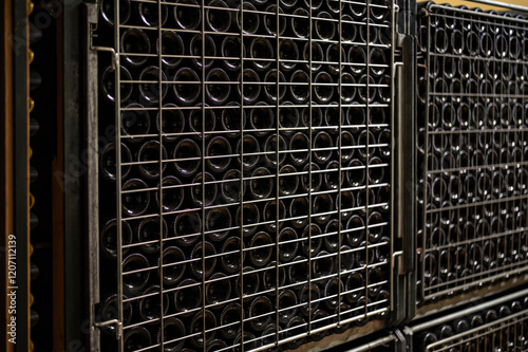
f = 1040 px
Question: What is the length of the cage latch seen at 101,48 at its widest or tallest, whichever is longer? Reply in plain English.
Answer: The maximum extent of the cage latch seen at 101,48 is roughly 0.10 meters.

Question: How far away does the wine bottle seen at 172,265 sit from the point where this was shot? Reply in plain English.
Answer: From the viewpoint of this photo, the wine bottle seen at 172,265 is 2.30 meters away.

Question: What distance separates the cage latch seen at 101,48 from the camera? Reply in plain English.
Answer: The camera sees the cage latch seen at 101,48 at a depth of 2.11 meters.

